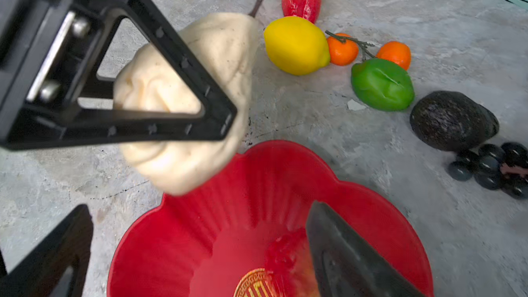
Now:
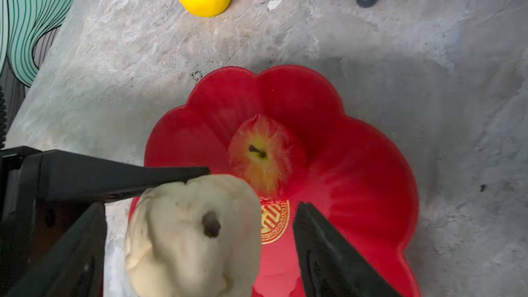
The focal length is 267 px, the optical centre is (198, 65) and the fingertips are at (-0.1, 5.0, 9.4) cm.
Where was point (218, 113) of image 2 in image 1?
[265, 182]
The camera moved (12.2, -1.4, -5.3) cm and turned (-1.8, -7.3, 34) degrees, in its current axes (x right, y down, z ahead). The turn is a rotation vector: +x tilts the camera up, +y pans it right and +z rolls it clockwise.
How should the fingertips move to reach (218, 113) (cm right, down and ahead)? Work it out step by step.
In image 1: (265, 182)
Lens distortion: small
Corrected for the turn = (265, 182) rotated by (1.8, 7.3, -34) degrees = (355, 109)
Disparity in x = 355 - 218 = 137 px
Pixels from centre = 355 - 198 = 157 px
Depth = (focal length * move right - pixels from centre * move ahead) / disparity = (267 * 12.2 - 157 * (-5.3)) / 137 = (3257.4 - (-832.1)) / 137 = 4089.5 / 137 = 29.9 cm
Right of the camera ≈ 2.1 cm
Down from the camera ≈ 5.1 cm
From the fingertips = (right, down, depth) - fingertips = (2.1, 5.1, 29.9) - (-0.1, 5.0, 9.4) = (2.2, 0.1, 20.5) cm
If I closed now, would that point be between the fingertips? no
